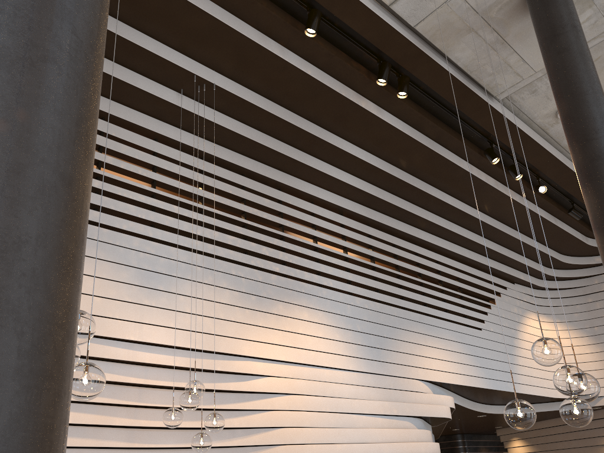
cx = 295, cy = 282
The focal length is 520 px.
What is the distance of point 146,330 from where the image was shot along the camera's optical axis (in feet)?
15.9

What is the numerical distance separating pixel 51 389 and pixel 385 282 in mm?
7263

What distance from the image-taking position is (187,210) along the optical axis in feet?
18.4

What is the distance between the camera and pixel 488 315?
31.4 ft

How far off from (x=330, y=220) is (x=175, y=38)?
3.22 m

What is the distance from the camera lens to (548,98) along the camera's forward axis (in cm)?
688

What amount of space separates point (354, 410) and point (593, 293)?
7.64m

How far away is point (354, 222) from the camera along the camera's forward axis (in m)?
7.72

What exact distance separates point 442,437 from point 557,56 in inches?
536

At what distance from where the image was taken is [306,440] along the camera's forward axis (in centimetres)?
572

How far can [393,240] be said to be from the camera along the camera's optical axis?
27.1 feet

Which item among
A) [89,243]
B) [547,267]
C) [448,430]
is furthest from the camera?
[448,430]

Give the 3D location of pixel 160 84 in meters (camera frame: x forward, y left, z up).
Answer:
(5.46, 1.43, 2.08)

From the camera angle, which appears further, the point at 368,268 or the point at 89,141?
the point at 368,268

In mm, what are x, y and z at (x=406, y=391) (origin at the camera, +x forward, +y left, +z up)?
(7230, -1531, -1510)

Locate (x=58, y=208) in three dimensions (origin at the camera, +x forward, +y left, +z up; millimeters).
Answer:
(881, 402, 126)

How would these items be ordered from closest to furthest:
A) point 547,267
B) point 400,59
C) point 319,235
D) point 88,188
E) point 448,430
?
point 88,188, point 400,59, point 319,235, point 547,267, point 448,430

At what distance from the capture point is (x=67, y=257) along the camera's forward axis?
34.9 inches

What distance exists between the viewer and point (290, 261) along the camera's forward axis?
21.2 feet

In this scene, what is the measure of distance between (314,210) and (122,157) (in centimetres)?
273

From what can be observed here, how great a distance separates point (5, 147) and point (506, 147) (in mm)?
8024

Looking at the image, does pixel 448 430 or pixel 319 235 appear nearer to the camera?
pixel 319 235

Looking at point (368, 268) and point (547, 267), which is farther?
point (547, 267)
